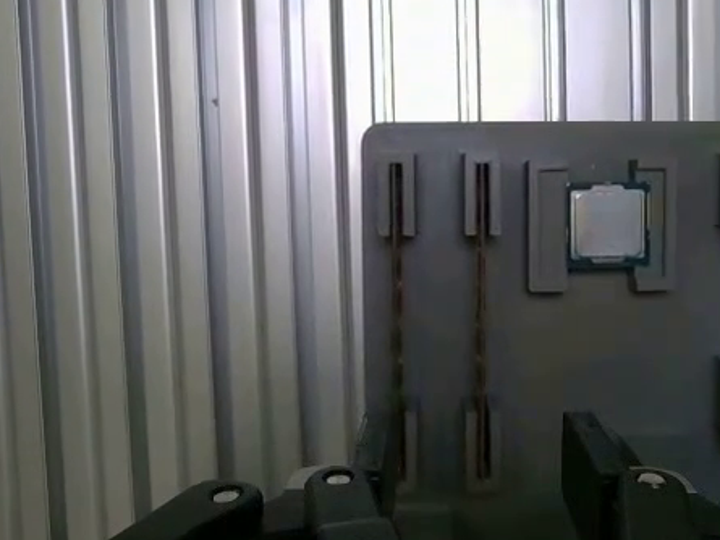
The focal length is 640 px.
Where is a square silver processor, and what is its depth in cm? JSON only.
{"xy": [607, 212], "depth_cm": 27.4}
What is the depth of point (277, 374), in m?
0.295
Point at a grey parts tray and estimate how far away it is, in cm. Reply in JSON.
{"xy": [622, 345], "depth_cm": 28.9}
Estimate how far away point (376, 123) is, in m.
0.284
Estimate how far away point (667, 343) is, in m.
0.289
